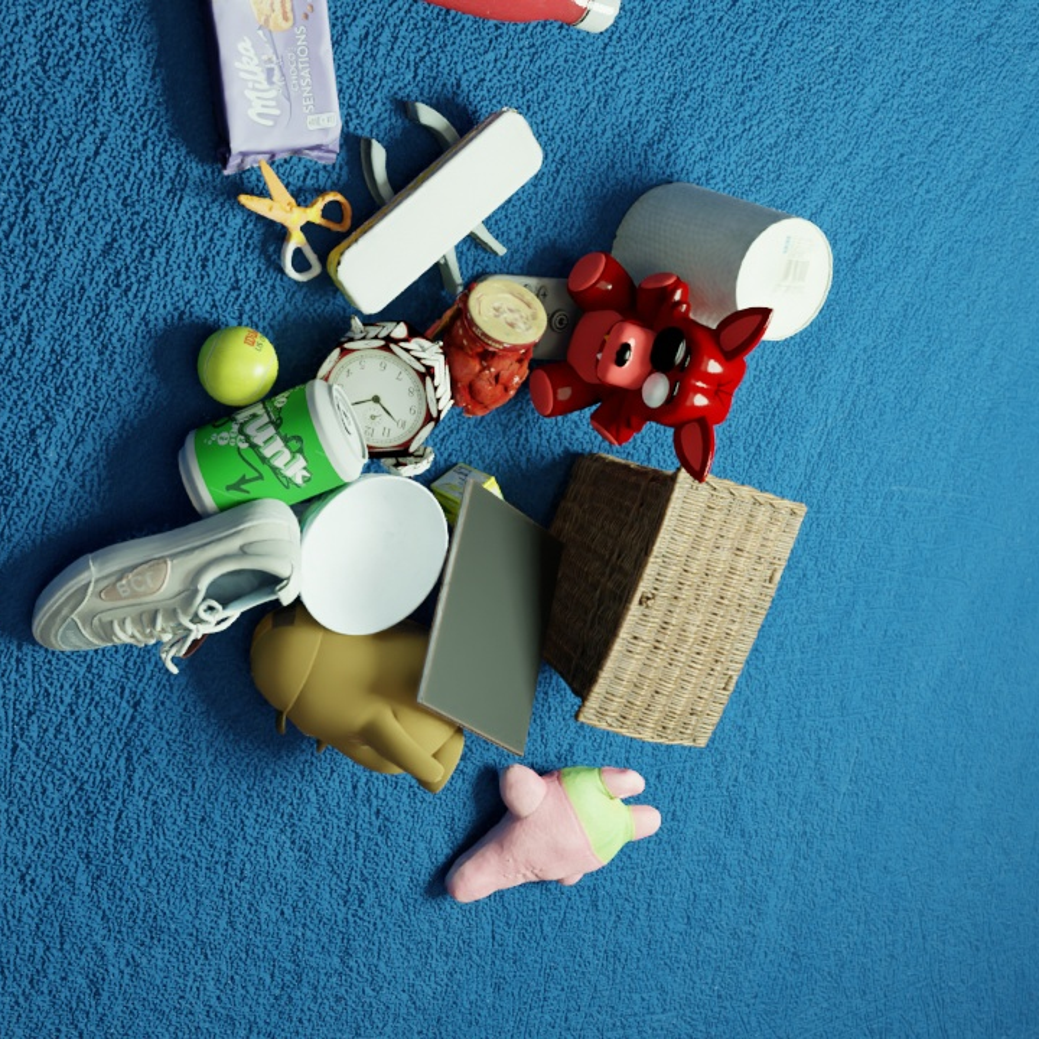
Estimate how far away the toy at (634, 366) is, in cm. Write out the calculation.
Opposite edges: (570, 271), (757, 345)
Physical span across the view ≈ 17.5 cm
Span in the image = √((757 - 570)² + (345 - 271)²) = 201 px
Focal length ≈ 1320 px
Depth = focal length × physical span / span in the image = 1320 × 17.5 / 201 = 114.9 cm
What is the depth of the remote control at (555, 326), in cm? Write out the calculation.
Opposite edges: (504, 274), (562, 359)
Physical span across the view ≈ 9.5 cm
Span in the image = √((562 - 504)² + (359 - 274)²) = 103 px
Depth = focal length × physical span / span in the image = 1320 × 9.5 / 103 = 121.7 cm
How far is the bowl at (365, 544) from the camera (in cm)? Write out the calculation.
Opposite edges: (373, 473), (373, 634)
Physical span across the view ≈ 13.9 cm
Span in the image = 634 - 473 = 161 px
Depth = focal length × physical span / span in the image = 1320 × 13.9 / 161 = 114.0 cm
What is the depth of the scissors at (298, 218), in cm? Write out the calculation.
Opposite edges: (258, 165), (351, 225)
Physical span across the view ≈ 9.0 cm
Span in the image = √((351 - 258)² + (225 - 165)²) = 111 px
Depth = focal length × physical span / span in the image = 1320 × 9.0 / 111 = 107.0 cm
